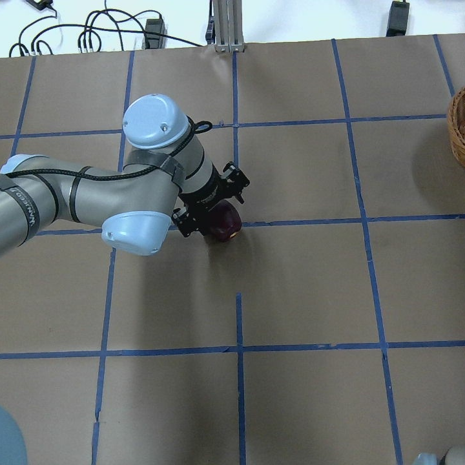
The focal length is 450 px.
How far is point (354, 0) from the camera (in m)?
1.22
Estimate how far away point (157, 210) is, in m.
0.54
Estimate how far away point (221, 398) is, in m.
0.75
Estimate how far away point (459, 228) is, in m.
0.86
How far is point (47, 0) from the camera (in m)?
1.29
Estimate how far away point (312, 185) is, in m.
0.91
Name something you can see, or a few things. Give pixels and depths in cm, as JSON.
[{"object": "aluminium frame post", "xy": [227, 14], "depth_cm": 97.2}]
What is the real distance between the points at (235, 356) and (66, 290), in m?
0.34
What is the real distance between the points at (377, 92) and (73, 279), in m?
0.75
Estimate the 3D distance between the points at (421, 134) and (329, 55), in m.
0.28
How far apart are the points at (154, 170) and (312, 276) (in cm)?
40.8
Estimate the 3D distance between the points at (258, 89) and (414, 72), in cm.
35.4
